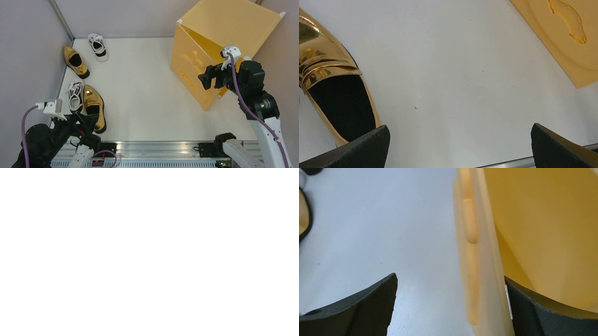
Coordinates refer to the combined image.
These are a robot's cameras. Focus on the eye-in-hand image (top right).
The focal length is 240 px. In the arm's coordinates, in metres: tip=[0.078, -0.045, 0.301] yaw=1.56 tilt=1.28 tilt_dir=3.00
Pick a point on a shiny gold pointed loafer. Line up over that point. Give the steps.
Shiny gold pointed loafer: at (320, 72)
Going straight down, the gripper lands at: (389, 166)
Gap right in the picture: about -0.118 m
Gap up in the picture: about 0.116 m
Picture right, in the arm's axes = (cos(yaw), sin(yaw)) = (cos(1.56), sin(1.56)) = (0.011, 1.000)
Picture up, in the arm's axes = (-sin(yaw), cos(yaw)) = (-1.000, 0.011)
Move = gap right * picture right + gap up * picture up = -0.118 * (0.011, 1.000) + 0.116 * (-1.000, 0.011) = (-0.117, -0.117) m
New position = tip + move = (0.078, -0.045) + (-0.117, -0.117) = (-0.039, -0.162) m
Length of the move = sqrt((-0.117)^2 + (-0.117)^2) = 0.165 m
Lined up before moving (within 0.02 m)? 0.165 >= 0.02, so no
